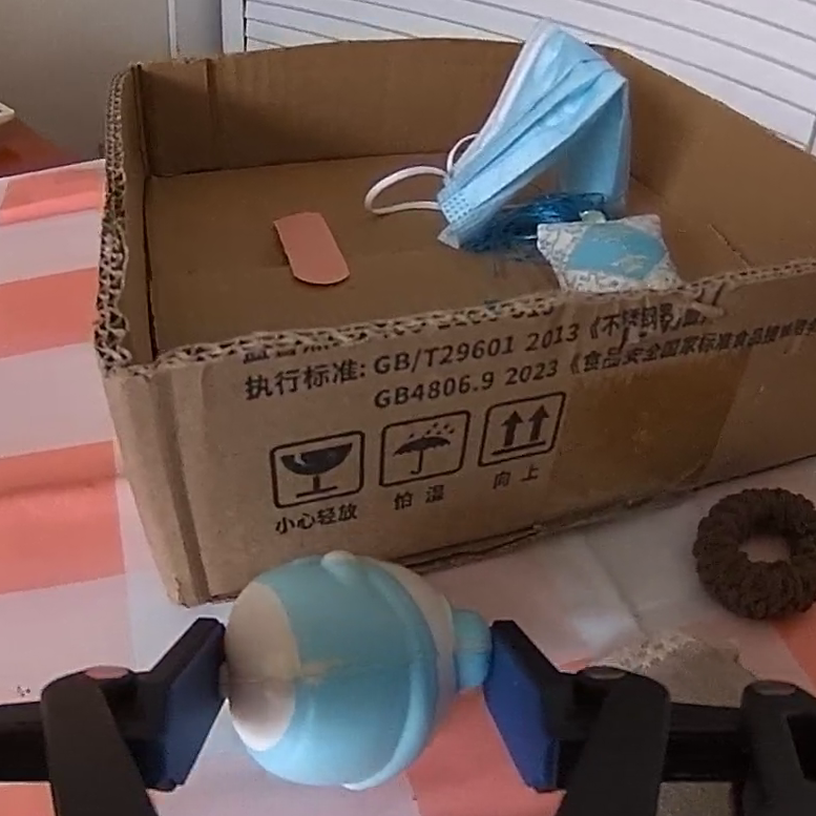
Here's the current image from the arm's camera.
Q1. If a portrait-mode effect kept the foreground crisp and blurred the background, which of the soft light-blue round toy or the small blue sachet seen at x=609, y=256 would end up blurrier?
A1. The small blue sachet.

Q2. If I tell you to grab whichever is farther right in the image, which do you take, the small blue sachet seen at x=609, y=256 or the plaster?
A2. The small blue sachet.

Q3. If the photo is revealed on screen with an upward wipe, which of the plaster or the soft light-blue round toy shows up first?
A3. The soft light-blue round toy.

Q4. From the camera's spot, on which side of the plaster should I tell someone to look for the small blue sachet seen at x=609, y=256, right or left?
A4. Right.

